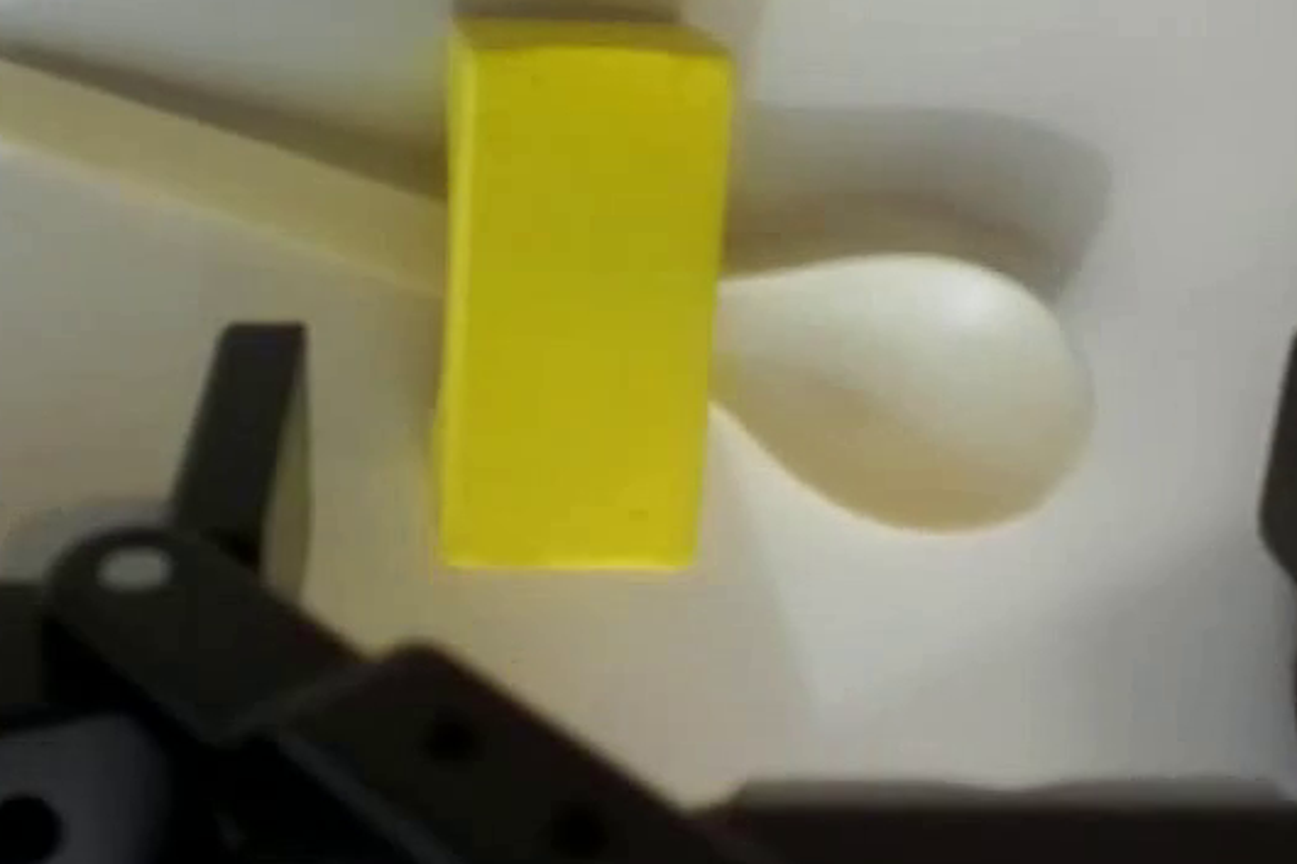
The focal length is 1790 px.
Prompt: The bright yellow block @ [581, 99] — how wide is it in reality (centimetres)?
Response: The bright yellow block @ [581, 99]: about 3.0 centimetres.

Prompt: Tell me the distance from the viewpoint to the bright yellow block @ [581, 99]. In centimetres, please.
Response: Close to 19.9 centimetres.

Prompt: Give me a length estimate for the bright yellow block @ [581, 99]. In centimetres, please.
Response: About 6.4 centimetres, I think.

